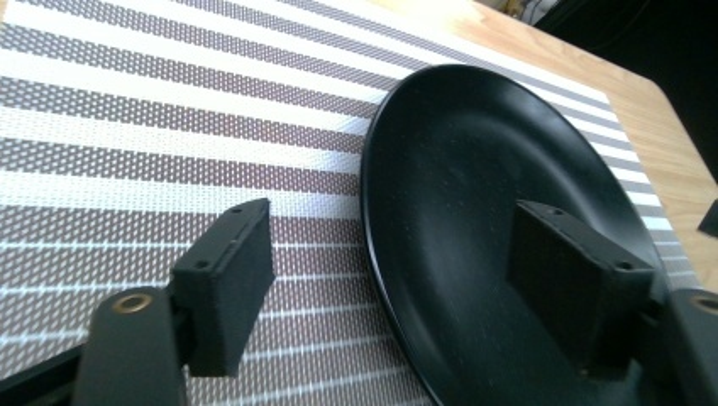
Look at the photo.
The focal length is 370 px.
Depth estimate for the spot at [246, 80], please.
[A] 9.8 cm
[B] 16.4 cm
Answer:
B
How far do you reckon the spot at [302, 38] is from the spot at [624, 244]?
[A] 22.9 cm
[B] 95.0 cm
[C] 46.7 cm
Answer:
A
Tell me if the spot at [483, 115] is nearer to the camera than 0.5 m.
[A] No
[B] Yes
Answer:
B
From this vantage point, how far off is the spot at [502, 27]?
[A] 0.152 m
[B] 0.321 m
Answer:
B
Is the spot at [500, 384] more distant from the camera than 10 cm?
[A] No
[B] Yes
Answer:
B
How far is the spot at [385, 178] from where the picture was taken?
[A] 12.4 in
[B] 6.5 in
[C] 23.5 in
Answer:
B
